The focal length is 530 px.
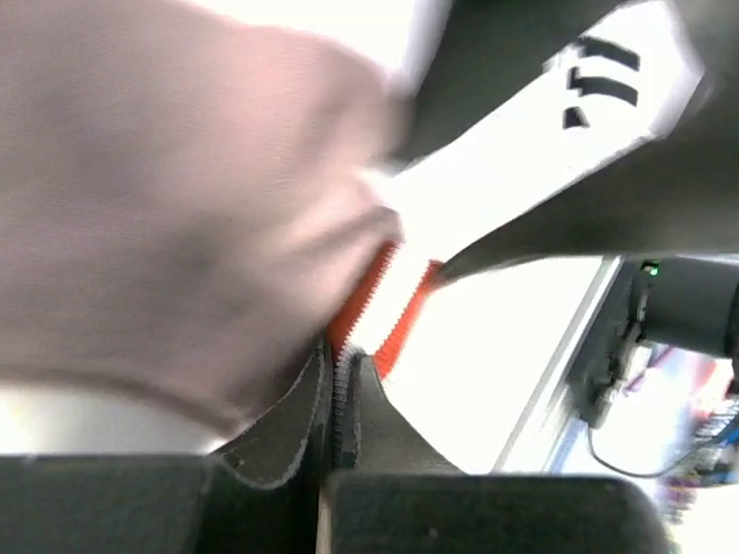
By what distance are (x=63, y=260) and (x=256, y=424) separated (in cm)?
5.5

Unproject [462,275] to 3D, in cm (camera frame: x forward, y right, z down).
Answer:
(14.8, 2.6, 0.0)

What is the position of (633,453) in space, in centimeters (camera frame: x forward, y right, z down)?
(51.4, 26.0, 17.4)

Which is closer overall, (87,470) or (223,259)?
(87,470)

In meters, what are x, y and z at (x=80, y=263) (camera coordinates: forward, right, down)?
(0.112, -0.061, -0.003)

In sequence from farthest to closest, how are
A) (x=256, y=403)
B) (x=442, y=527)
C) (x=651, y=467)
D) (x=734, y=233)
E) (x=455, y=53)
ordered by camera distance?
(x=651, y=467) → (x=256, y=403) → (x=455, y=53) → (x=734, y=233) → (x=442, y=527)

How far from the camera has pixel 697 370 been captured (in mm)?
671

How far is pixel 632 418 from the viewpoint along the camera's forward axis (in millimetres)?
475

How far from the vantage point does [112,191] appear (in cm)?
11.4

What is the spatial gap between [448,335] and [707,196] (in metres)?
0.154

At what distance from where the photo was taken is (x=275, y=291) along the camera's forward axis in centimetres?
14.5

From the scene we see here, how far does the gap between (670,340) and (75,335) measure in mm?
362

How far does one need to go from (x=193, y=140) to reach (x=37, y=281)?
0.046 m

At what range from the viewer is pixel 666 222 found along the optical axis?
0.267 feet

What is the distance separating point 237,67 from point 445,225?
0.338ft

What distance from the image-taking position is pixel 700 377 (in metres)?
0.692

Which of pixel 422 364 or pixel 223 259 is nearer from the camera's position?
pixel 223 259

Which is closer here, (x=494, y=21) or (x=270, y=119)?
(x=494, y=21)

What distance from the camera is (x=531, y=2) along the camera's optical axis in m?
0.110

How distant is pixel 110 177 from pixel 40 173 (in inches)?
0.53

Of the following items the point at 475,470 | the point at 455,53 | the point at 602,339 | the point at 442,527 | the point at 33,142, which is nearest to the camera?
the point at 442,527

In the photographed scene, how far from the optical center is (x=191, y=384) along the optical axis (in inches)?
5.34

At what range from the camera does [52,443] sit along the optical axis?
0.372ft
